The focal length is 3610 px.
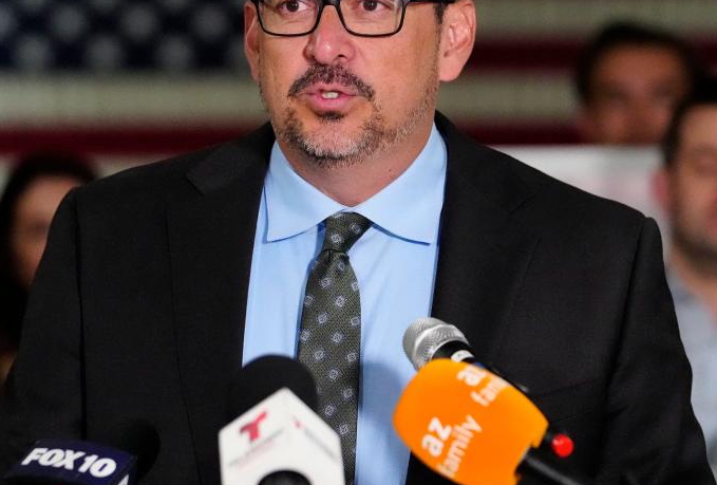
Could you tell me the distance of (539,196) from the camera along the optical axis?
15.5ft

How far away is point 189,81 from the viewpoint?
40.8 ft

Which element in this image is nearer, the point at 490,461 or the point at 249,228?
the point at 490,461

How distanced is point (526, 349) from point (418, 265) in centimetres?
28

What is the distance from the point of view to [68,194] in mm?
4665

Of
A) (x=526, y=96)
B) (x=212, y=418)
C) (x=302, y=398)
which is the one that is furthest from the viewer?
(x=526, y=96)

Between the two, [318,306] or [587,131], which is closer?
[318,306]

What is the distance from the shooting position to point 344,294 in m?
4.52

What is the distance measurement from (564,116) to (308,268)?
25.5 feet

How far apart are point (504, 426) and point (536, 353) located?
1.10 meters

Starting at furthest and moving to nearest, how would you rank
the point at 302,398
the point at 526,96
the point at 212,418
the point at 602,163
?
the point at 526,96, the point at 602,163, the point at 212,418, the point at 302,398

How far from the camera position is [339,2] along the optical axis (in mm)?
4446

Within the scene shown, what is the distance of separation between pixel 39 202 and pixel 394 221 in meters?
4.25

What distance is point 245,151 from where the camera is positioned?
4.87 metres

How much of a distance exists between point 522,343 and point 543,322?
0.16ft

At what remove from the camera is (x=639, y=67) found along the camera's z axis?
9.94 metres

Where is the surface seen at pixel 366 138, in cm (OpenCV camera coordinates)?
(1, -13, 449)

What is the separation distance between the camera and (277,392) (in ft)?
10.6

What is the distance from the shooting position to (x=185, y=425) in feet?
14.4

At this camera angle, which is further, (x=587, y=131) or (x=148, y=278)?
(x=587, y=131)

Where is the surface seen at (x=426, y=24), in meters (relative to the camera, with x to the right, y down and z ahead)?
(0.09, -0.28, 4.62)

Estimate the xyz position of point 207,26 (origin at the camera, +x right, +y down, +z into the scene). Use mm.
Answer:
(-520, -741, 12408)

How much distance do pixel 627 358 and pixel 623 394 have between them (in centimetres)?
6
